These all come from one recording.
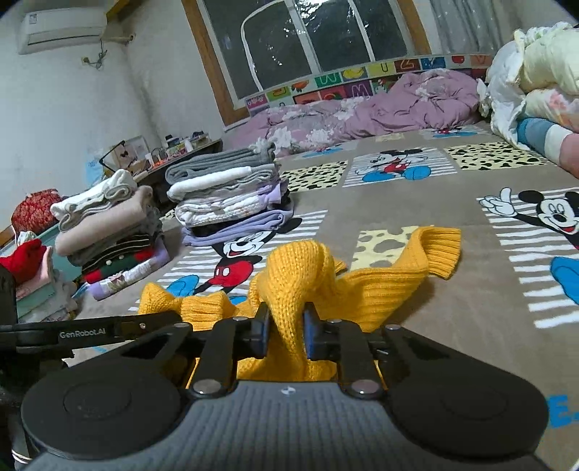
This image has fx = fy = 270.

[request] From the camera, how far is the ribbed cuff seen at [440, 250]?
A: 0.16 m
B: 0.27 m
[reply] B: 0.27 m
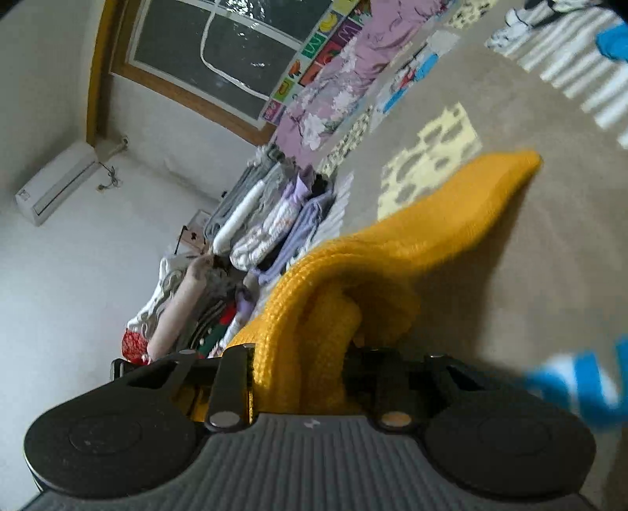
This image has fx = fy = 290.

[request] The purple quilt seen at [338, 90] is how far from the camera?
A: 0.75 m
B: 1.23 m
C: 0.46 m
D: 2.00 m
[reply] B: 1.23 m
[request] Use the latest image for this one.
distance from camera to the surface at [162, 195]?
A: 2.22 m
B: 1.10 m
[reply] A: 2.22 m
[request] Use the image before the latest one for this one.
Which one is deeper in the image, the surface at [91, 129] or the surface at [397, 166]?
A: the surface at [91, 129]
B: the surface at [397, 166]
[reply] A: the surface at [91, 129]
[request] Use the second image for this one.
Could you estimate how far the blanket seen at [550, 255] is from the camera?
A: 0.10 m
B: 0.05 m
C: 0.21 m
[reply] A: 0.10 m
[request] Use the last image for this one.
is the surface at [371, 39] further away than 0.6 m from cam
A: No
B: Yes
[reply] B: Yes
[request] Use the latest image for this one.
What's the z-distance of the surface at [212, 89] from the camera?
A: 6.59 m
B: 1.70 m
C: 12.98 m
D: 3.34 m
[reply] B: 1.70 m
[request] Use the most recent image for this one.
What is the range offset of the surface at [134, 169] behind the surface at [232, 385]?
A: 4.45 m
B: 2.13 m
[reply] B: 2.13 m
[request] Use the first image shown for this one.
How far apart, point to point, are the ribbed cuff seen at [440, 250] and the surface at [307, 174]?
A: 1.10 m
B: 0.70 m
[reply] B: 0.70 m
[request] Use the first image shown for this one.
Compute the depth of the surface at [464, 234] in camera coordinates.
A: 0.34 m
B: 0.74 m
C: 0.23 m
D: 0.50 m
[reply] A: 0.34 m
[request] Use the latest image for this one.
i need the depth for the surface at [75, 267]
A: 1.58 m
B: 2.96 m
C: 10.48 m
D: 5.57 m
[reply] A: 1.58 m
